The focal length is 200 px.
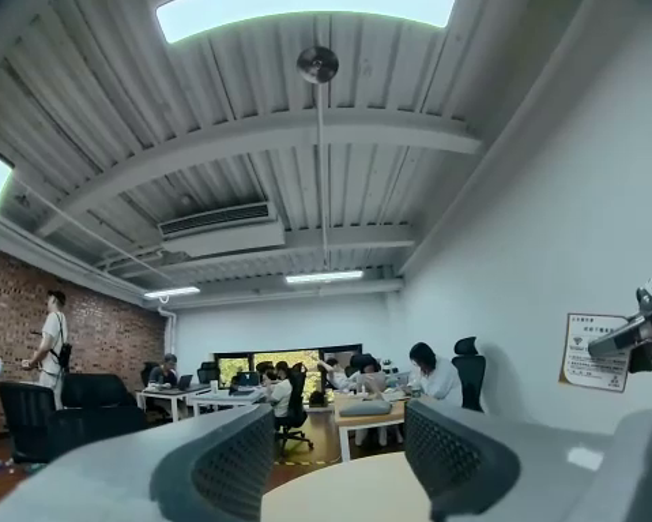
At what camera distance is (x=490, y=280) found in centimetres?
151.8

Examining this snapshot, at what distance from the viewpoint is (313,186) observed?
2.198 meters

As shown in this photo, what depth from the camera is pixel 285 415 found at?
76.14 inches

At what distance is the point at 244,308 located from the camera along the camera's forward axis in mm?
4198

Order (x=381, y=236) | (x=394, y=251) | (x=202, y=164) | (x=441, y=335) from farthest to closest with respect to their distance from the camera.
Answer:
(x=394, y=251) > (x=381, y=236) > (x=441, y=335) > (x=202, y=164)

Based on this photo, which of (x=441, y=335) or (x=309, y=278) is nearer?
(x=441, y=335)

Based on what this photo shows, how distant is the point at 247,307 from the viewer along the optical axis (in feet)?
13.802

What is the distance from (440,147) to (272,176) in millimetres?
1525

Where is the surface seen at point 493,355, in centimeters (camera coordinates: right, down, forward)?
(151.5, 78.3, 138.8)

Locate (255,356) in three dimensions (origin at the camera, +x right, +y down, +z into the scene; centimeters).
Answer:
(-154.3, 198.3, 395.3)

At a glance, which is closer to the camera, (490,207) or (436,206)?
(490,207)

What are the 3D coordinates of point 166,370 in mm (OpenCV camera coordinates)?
(-2581, 1600, 2520)

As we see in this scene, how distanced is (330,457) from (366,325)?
2.706 meters

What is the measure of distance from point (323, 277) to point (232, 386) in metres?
1.916

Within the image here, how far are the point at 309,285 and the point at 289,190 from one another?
6.641ft

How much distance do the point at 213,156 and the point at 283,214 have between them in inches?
49.01

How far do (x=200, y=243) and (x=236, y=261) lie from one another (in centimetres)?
118.8

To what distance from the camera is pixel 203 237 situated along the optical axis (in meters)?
2.231

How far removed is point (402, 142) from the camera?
141.1 centimetres

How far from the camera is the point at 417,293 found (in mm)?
3048

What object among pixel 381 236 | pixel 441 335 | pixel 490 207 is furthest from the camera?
pixel 381 236

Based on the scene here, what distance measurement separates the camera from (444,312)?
2268 millimetres

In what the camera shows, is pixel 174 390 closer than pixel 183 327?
Yes
